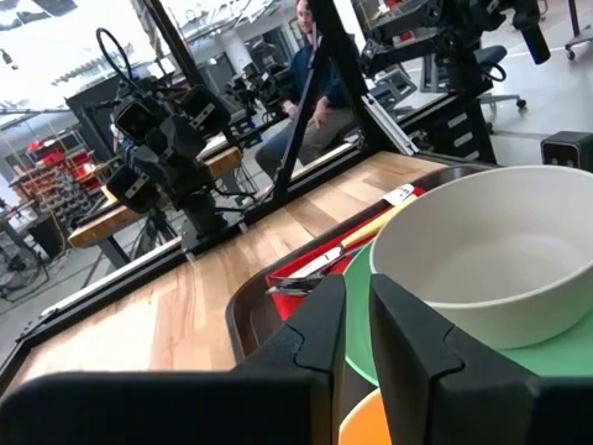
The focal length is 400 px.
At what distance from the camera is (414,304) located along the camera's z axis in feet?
0.27

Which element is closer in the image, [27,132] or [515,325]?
[515,325]

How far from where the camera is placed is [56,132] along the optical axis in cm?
475.3

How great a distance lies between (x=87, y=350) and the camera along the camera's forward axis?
0.61 meters

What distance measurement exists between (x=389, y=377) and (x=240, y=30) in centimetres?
467.7

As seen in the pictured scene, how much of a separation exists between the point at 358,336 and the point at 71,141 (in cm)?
540.5

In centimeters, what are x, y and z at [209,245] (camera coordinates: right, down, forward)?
(-15.8, 4.2, 74.7)

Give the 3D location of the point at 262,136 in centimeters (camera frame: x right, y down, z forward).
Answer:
(-17.0, -44.1, 207.7)

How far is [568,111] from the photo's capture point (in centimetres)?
254.6

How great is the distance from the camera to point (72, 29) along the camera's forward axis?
14.334 feet

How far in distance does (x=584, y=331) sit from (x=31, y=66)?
17.683ft

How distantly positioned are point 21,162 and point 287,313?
5393 millimetres

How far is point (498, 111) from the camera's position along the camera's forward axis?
3159 millimetres

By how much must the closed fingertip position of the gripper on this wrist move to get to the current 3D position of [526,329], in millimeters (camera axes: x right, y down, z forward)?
(119, 44, 118)

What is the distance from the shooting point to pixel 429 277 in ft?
1.11

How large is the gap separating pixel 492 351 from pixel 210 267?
0.63 metres

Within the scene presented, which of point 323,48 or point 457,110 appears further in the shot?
point 457,110

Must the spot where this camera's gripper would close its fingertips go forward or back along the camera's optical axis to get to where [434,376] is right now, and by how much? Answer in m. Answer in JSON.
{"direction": "back", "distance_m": 0.048}

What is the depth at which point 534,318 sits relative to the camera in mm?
218

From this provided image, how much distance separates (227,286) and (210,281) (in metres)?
0.06

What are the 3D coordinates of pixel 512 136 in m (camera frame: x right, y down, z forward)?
(1.485, -0.592, 2.644)

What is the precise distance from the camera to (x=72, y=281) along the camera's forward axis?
13.525 feet

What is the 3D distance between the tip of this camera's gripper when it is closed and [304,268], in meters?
0.38

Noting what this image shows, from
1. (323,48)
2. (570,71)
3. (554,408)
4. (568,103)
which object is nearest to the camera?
(554,408)

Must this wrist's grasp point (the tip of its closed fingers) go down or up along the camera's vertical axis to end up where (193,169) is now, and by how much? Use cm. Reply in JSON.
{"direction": "up", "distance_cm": 11.0}

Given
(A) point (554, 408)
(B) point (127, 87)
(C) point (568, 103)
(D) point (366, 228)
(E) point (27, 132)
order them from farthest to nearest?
1. (E) point (27, 132)
2. (C) point (568, 103)
3. (B) point (127, 87)
4. (D) point (366, 228)
5. (A) point (554, 408)

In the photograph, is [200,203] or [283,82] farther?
[283,82]
